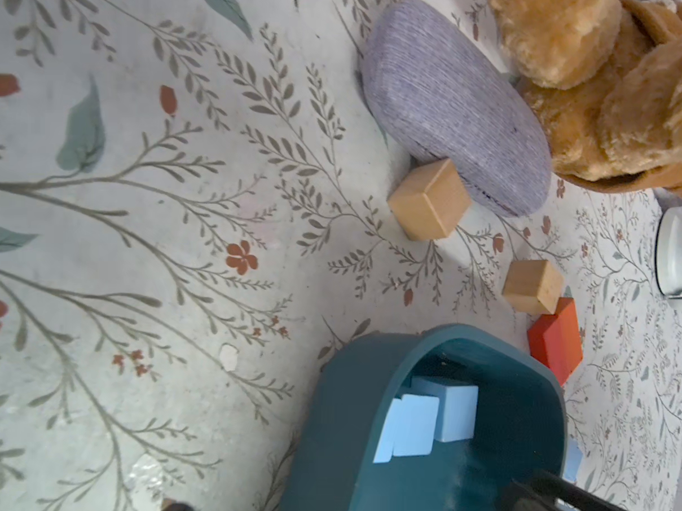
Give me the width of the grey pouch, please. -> 0.064 metres
